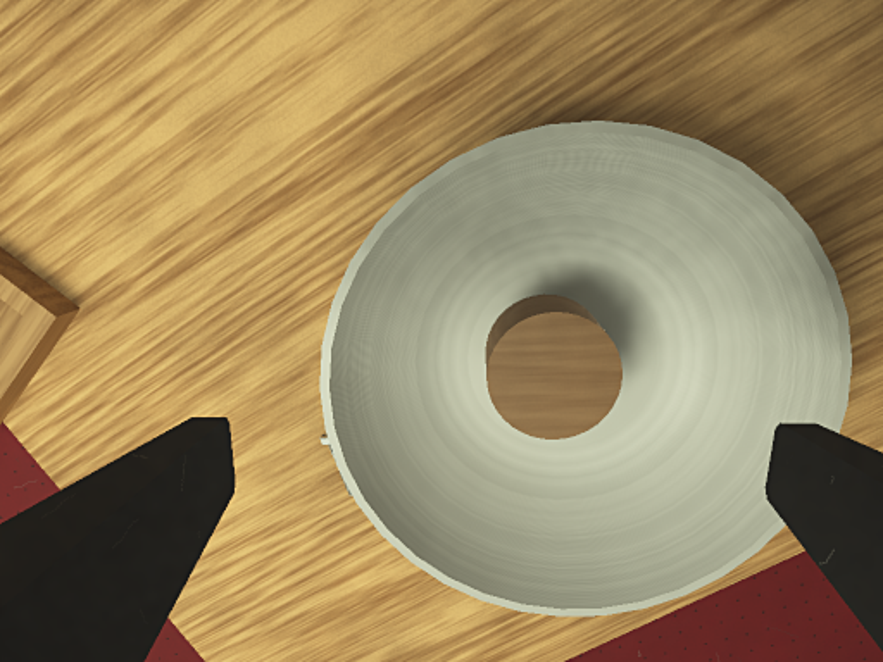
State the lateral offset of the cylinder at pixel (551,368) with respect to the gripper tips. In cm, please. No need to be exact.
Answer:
2cm to the right
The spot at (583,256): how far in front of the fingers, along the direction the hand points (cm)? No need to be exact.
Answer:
10cm
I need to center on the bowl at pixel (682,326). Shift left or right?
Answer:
right
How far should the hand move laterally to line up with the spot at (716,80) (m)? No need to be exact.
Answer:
0.08m to the right
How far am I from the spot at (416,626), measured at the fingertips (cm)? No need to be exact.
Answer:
17cm
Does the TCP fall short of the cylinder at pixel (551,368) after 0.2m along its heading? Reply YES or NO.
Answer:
NO
